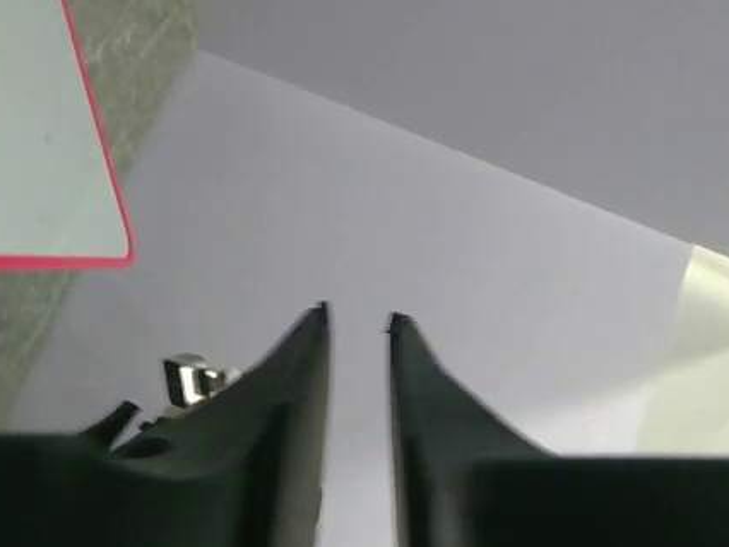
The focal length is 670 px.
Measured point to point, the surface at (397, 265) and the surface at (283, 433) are 95.7 cm apart.
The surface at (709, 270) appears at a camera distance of 113.7 cm.
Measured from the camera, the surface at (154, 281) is 98.8 cm away.
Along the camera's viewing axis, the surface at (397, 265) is 103.7 cm out.
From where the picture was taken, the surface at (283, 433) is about 8.3 cm away.
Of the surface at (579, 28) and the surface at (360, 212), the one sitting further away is the surface at (360, 212).
